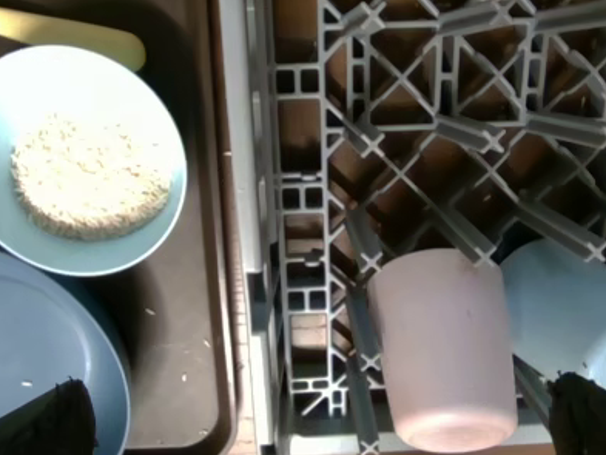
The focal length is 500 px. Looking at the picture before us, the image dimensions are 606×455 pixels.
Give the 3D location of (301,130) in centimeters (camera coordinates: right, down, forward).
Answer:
(-0.1, -5.7, 29.8)

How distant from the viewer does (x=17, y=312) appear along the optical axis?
0.332 m

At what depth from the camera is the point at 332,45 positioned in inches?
10.89

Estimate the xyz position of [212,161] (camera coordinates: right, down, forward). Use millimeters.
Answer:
(-55, -40, 307)

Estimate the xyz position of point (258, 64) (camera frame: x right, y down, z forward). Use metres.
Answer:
(-0.020, -0.075, 0.230)

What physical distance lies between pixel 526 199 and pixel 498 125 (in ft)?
0.165

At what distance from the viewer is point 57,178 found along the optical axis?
0.974 ft

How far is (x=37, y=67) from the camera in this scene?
25.2 cm

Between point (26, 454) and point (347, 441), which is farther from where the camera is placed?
point (347, 441)

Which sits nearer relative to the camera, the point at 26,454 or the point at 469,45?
the point at 26,454

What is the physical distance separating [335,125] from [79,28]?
151 mm

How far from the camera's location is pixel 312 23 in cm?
28.1

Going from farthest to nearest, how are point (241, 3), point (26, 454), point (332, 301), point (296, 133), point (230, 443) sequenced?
point (230, 443) > point (332, 301) > point (296, 133) > point (241, 3) > point (26, 454)

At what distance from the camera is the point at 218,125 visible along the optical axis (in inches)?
11.91

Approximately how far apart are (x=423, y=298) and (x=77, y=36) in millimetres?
233

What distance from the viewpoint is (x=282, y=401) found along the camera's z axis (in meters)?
0.314

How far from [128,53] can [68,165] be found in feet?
0.244

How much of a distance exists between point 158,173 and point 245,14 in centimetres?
12.9

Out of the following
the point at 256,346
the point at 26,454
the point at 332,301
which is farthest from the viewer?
the point at 332,301

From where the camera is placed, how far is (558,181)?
297 mm

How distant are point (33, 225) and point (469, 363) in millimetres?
253

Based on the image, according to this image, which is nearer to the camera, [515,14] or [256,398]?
[256,398]

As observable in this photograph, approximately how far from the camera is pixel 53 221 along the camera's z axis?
0.988 feet
